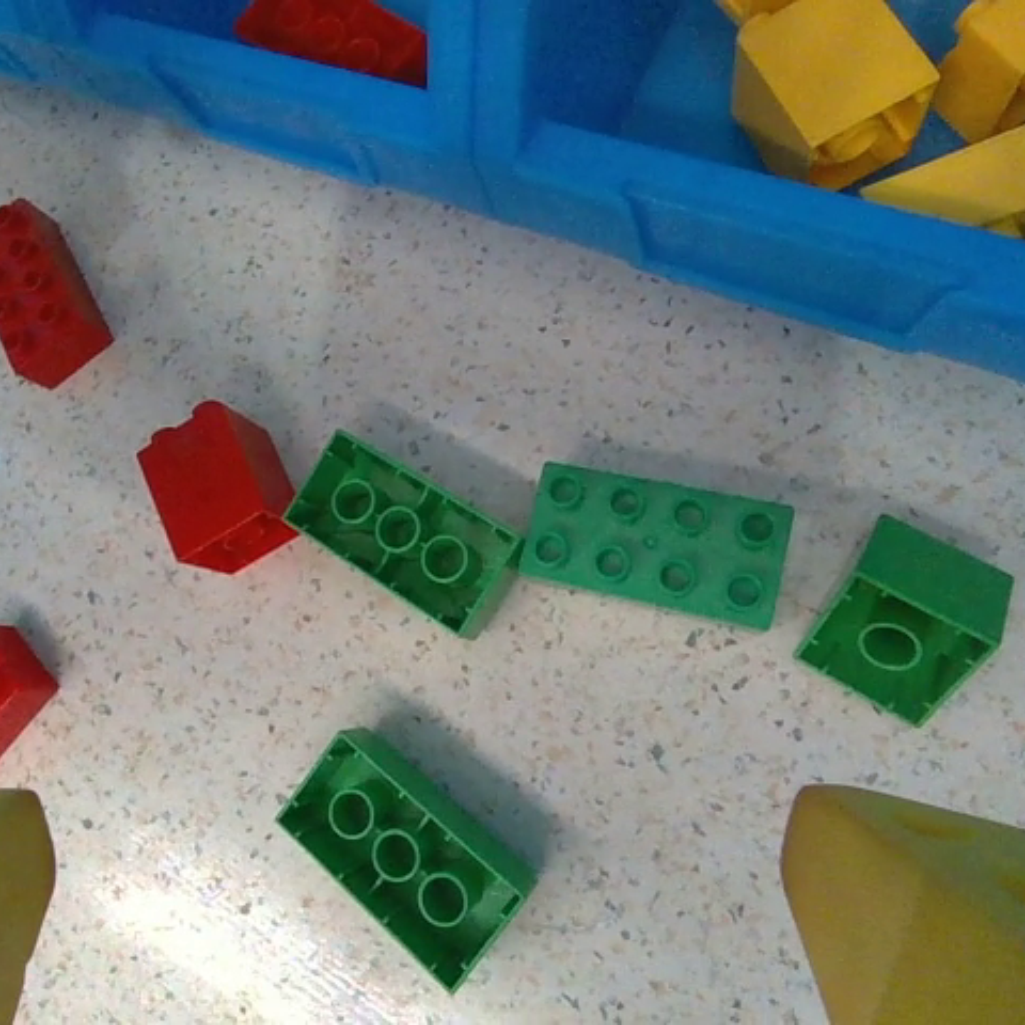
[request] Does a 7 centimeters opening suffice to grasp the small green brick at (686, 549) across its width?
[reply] Yes
